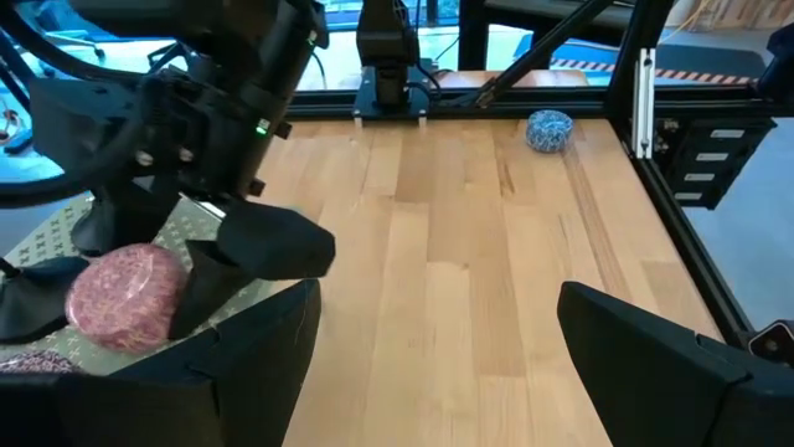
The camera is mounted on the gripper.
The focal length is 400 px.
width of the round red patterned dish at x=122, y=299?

Looks like 6.1cm.

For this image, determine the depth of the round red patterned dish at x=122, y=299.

Maybe 22.8cm.

